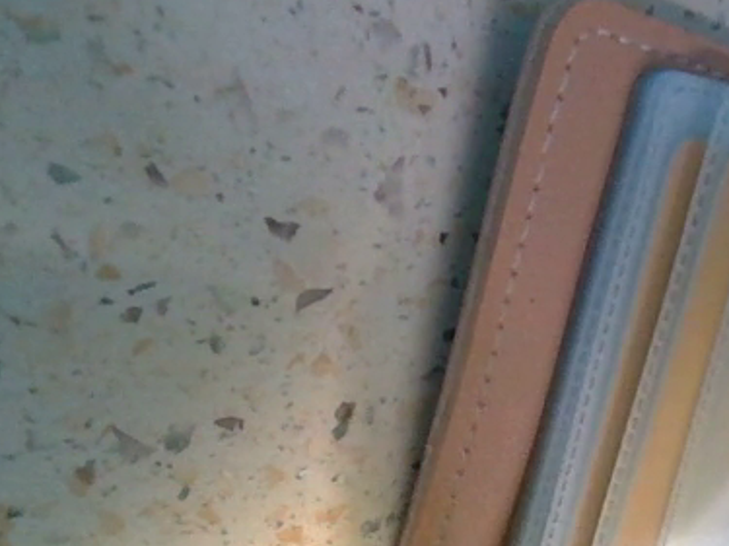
the stitched leather card holder seen at [523, 325] depth estimate (centimetres) = 8.1
measured depth of the speckled table seen at [107, 267] (centimetres) = 6.6
the spot at [681, 51] z distance from camera (centimetres) = 7.9
3D dist the speckled table seen at [107, 267] to the stitched leather card holder seen at [523, 325] (centimetres) = 4.2
camera-to-spot at [525, 51] distance (centimetres) = 7.8
depth to the spot at [296, 232] (centimetres) = 7.2
depth at the spot at [364, 18] (centimetres) = 7.0
